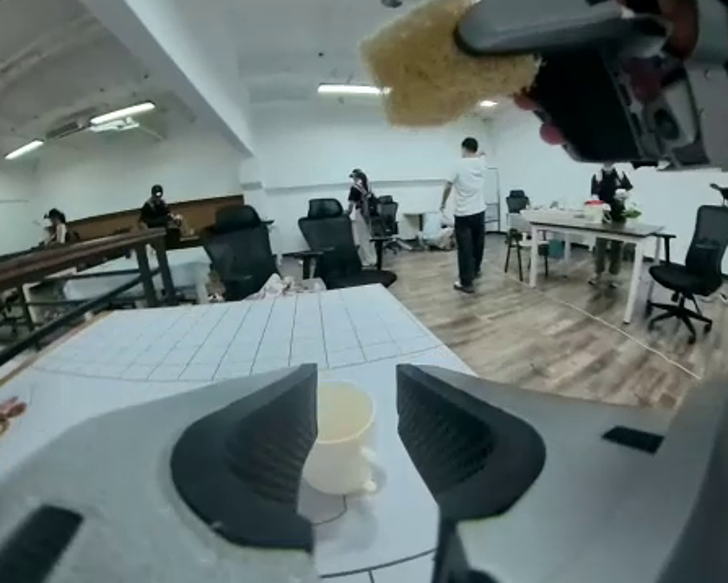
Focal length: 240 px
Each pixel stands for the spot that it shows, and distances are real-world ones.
Query: Judging from the image, how far is the point at (284, 360) from the point at (412, 238)? Round it.
Result: 5.3 meters
Query: What's the z-distance of the point at (284, 360) from the camera? Round it.
Result: 0.5 meters
Query: How far into the scene is the point at (370, 28), counting from the camera? Round it.
Result: 2.1 meters
Query: whats closer to the camera the point at (412, 121) or the point at (201, 277)
Result: the point at (412, 121)
Query: The point at (412, 238) vs the point at (212, 140): is the first one nearer the camera?
Result: nope
Query: Range to the point at (344, 282)? Round it.
Result: 1.8 meters
Query: Measure how far the point at (370, 28) and the point at (344, 282) are from each other. Round it.
Result: 3.4 meters
